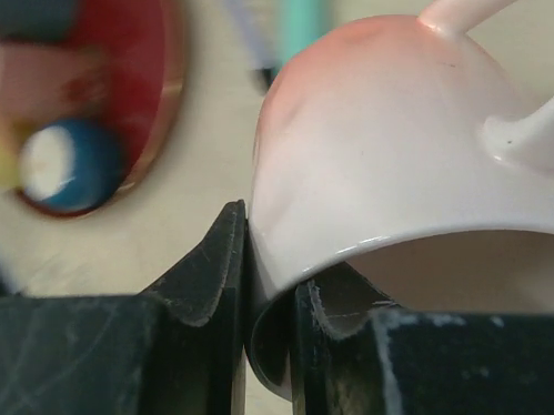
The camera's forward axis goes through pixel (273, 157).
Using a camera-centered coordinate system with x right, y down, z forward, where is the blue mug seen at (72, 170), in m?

(-0.171, 0.011, 0.410)

